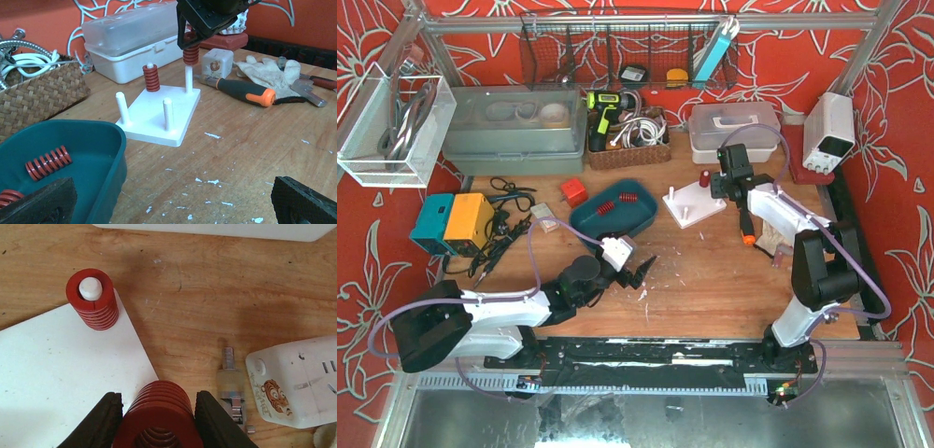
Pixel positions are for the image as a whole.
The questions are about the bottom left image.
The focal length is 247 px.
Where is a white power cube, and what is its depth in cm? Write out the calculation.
Position in the image: (305, 379)
Edges: (297, 341), (316, 426)
Size in pixels = √((316 - 297)² + (426 - 341)²) = 87 px
True size ≈ 5.7 cm
Depth = focal length · true size / size in pixels = 247 · 5.7 / 87 = 16.2 cm
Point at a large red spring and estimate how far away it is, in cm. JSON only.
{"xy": [159, 434], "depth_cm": 9.8}
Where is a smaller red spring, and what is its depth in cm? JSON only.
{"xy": [91, 300], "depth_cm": 15.6}
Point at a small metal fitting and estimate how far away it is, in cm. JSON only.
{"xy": [230, 383], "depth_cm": 19.5}
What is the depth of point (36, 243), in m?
0.233
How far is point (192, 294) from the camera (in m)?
0.235
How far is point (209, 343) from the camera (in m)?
0.224
